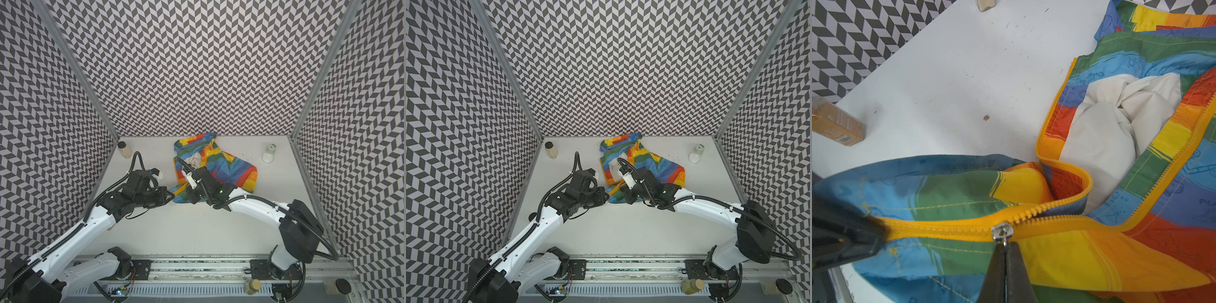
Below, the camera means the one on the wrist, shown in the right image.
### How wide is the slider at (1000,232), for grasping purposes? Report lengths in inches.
0.4 in.

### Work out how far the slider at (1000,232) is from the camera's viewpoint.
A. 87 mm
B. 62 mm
A.

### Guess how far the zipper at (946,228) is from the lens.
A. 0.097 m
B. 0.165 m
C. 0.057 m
A.

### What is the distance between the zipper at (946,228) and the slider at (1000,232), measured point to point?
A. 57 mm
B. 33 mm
B.

